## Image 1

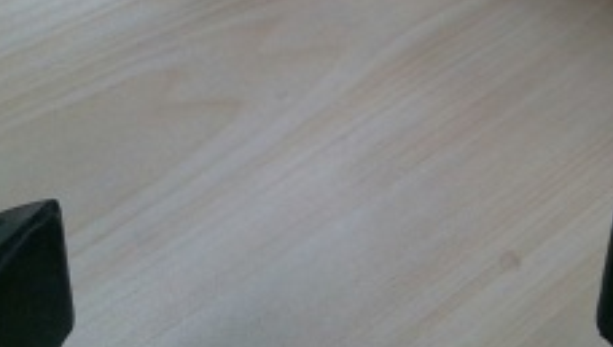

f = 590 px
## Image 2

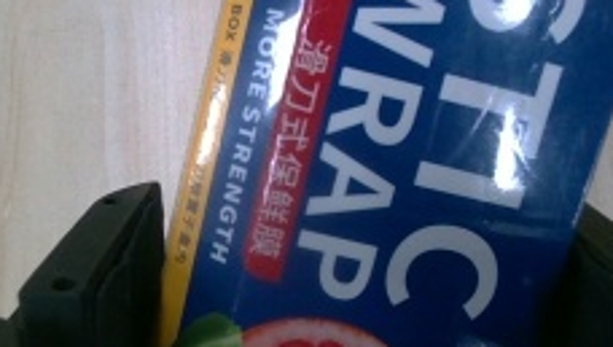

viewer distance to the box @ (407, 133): 6 cm
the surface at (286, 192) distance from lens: 6 cm
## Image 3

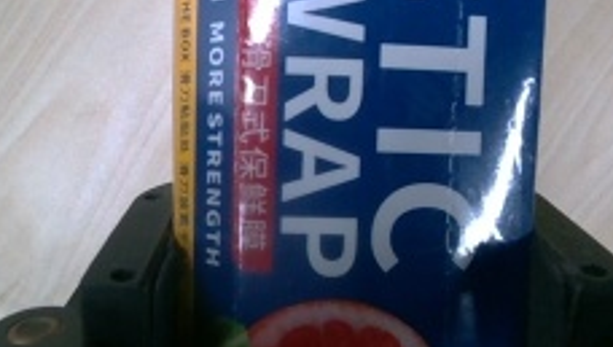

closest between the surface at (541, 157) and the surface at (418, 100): the surface at (418, 100)
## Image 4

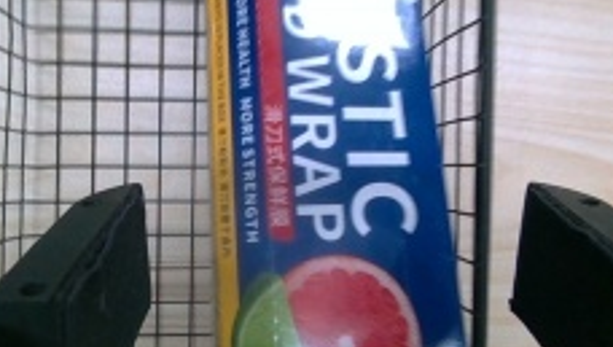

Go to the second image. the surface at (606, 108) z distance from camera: 6 cm
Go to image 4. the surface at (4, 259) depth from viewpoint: 21 cm
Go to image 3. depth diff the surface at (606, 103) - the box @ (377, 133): 16 cm
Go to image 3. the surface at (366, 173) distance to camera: 8 cm
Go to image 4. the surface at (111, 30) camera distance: 22 cm
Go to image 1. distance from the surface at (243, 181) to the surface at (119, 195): 4 cm
